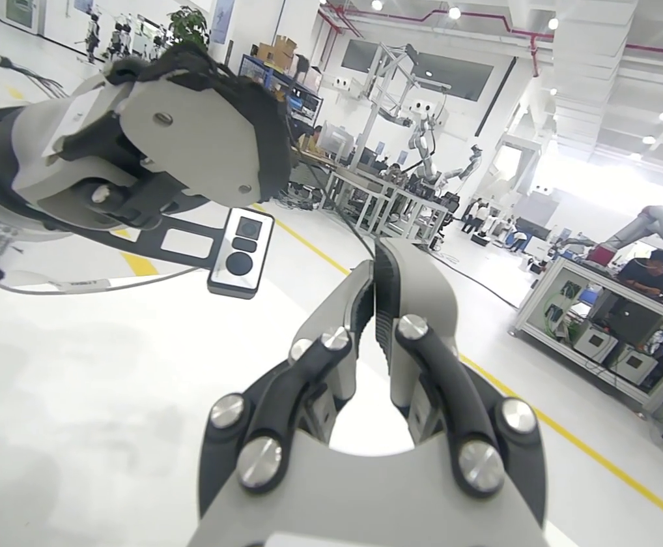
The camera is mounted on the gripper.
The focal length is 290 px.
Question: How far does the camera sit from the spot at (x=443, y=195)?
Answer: 166.6 in

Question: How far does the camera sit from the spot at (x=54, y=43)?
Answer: 225.4 in

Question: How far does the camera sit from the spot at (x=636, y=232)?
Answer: 94.9 in

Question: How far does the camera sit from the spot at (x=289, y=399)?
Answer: 2.8 in

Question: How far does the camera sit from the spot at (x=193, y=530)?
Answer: 11.0 in

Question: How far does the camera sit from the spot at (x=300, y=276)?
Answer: 93.2 in

